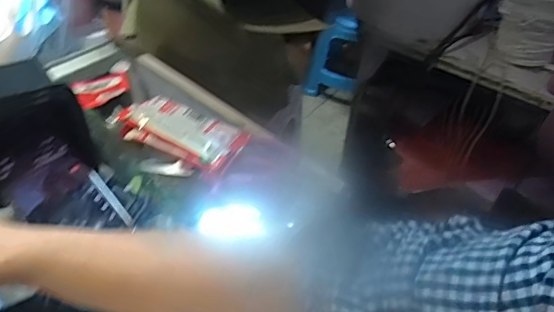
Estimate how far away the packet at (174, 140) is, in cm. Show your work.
Endpoints: (123, 109), (235, 156)
Actual size ~ 13.1 cm
Size in the image = sqrt((235 - 123)**2 + (156 - 109)**2) = 121 px
Focal length ~ 480 px
Distance from the camera = focal length * actual size / size in the image = 480 * 13.1 / 121 = 52.0 cm
